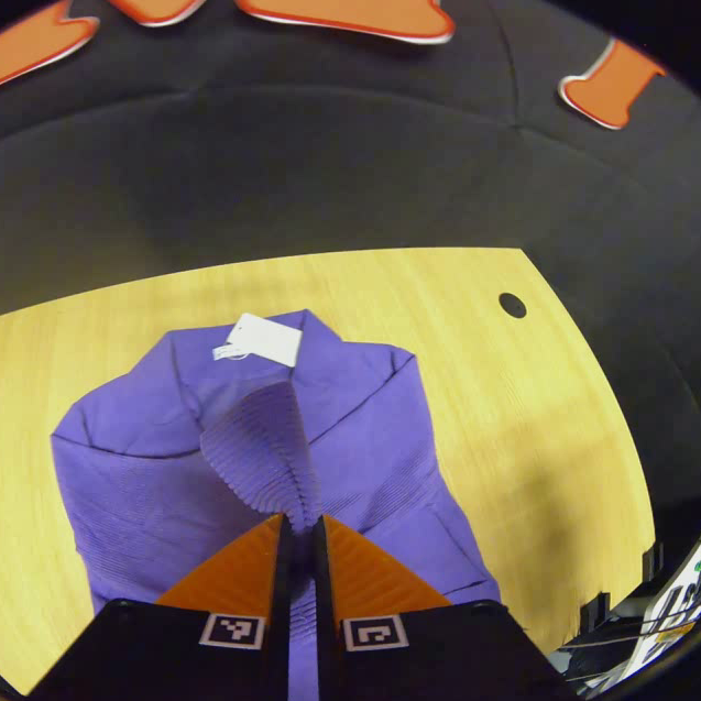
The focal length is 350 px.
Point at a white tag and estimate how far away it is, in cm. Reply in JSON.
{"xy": [263, 338], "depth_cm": 38.7}
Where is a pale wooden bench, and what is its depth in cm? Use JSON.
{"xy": [547, 435], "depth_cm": 36.4}
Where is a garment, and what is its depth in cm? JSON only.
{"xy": [172, 469], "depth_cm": 30.4}
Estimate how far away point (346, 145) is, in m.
0.27
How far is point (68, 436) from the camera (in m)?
0.30
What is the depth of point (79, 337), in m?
0.39
